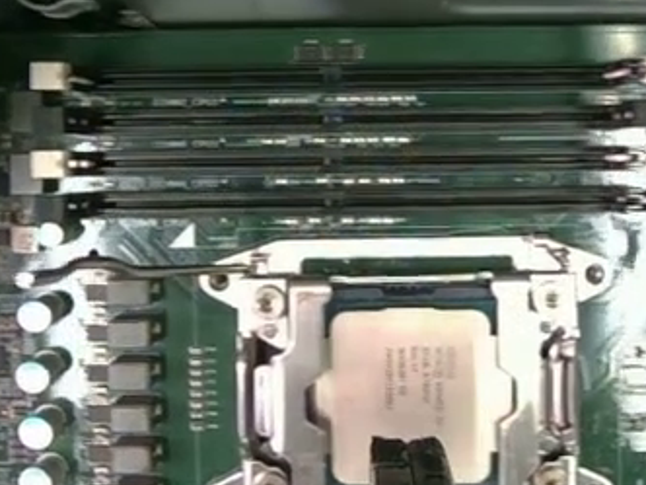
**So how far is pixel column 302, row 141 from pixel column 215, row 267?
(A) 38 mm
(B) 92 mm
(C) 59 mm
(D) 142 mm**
(A)

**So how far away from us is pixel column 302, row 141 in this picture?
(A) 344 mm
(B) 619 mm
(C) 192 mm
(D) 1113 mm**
(C)

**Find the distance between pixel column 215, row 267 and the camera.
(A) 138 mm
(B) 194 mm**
(B)

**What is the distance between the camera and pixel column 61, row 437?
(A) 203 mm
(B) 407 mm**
(A)

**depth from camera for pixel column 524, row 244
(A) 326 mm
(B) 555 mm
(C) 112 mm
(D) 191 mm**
(D)

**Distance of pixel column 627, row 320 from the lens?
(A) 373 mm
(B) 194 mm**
(B)

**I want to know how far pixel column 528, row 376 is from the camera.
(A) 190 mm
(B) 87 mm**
(A)

